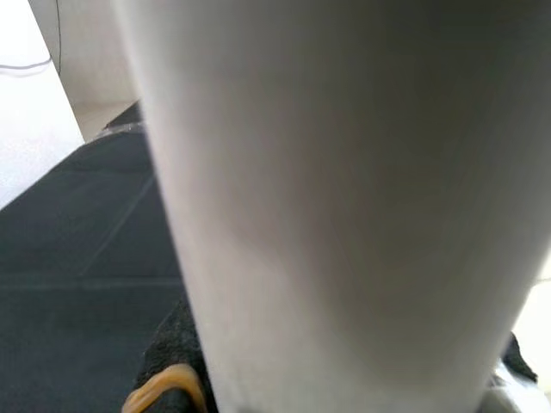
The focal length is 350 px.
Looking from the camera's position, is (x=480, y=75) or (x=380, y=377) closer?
(x=480, y=75)

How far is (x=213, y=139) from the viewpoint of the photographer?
0.171 feet

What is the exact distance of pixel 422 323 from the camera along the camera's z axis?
0.201 ft

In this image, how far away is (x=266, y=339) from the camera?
0.07 metres

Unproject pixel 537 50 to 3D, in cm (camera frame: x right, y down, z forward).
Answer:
(3.2, -1.9, 4.4)

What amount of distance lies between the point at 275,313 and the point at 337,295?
12 mm

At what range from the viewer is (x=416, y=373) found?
0.225ft

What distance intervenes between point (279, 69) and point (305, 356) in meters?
0.05

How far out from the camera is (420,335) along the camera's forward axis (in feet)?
0.21

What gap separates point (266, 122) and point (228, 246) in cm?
2.3

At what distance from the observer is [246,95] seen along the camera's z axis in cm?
4.8

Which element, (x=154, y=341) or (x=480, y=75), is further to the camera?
(x=154, y=341)

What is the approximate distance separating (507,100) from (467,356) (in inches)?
1.87

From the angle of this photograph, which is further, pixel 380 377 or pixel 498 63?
pixel 380 377

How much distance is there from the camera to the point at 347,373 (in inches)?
2.68

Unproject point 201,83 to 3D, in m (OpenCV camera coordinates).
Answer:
(-0.011, -0.017, 0.050)

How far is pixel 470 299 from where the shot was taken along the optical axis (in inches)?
2.37
